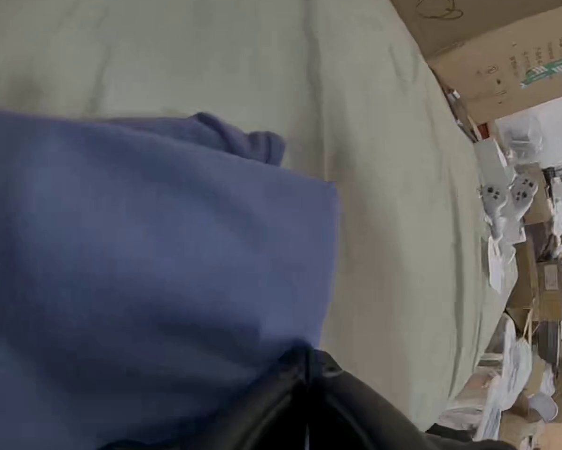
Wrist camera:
Say the depth of the surface at (316, 156). A rough figure will do. Don't use digits. Answer: Six inches
What is the distance between the camera and the surface at (77, 164)? A rough figure will do. Don't use digits. Answer: Three inches
Work out how far the surface at (194, 367) is from the camera's viewpoint. A rough figure will do. Don't use digits. Answer: Four inches
Now determine: the surface at (221, 33) or the surface at (469, 269), which is farther from the camera? Answer: The surface at (469, 269)
For this image, determine the depth of the surface at (496, 430). A rough figure will do. Don't use digits. Answer: Seventeen inches
What's the as-the-crow-flies distance from the surface at (221, 33) to the surface at (416, 382)? A rough figure will do. Don't use digits. Answer: Eleven inches
